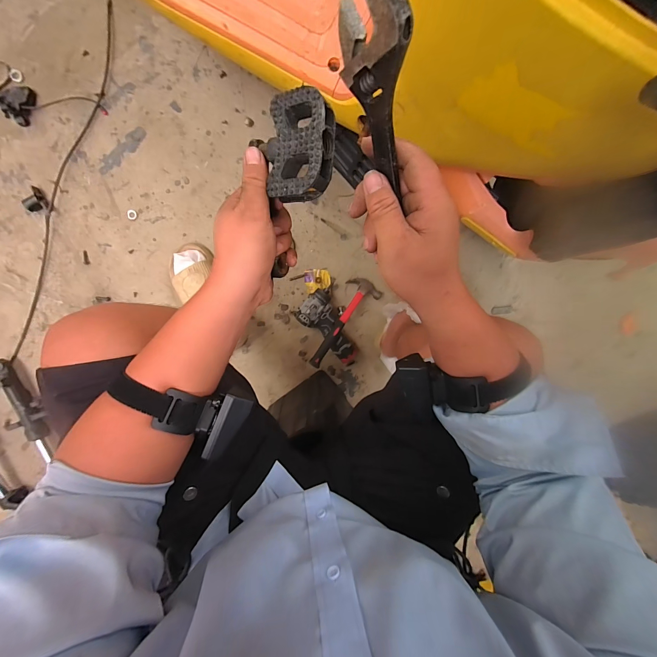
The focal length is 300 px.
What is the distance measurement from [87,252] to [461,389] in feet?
3.11

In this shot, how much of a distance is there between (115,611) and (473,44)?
0.53 metres

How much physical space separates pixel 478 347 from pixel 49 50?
3.820 ft

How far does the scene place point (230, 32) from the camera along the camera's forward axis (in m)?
0.51

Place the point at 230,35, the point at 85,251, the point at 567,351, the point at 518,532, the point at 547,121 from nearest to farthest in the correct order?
the point at 518,532 < the point at 547,121 < the point at 230,35 < the point at 85,251 < the point at 567,351

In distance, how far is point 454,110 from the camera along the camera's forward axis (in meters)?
0.38

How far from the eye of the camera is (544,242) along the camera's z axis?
0.55 meters

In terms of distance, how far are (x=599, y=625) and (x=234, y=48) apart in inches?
33.10

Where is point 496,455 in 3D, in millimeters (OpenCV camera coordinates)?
(162, 123, 292)

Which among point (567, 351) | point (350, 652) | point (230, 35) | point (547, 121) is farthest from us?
point (567, 351)

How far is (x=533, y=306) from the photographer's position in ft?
3.42

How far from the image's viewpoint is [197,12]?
19.81 inches

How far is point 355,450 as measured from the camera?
1.410 feet

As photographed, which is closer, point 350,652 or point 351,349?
point 350,652

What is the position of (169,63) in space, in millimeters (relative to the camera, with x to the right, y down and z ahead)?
(-400, -668, 763)

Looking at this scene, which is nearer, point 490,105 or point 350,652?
point 350,652

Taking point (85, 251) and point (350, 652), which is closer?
point (350, 652)

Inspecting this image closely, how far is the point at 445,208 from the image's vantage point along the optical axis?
22.5 centimetres

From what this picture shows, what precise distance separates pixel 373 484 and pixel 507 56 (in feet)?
1.60

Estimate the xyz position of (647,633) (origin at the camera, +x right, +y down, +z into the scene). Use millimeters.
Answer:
(194, 185, 184)

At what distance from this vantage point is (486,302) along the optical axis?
1002 mm

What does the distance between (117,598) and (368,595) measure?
0.16m

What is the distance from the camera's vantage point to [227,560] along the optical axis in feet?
0.79
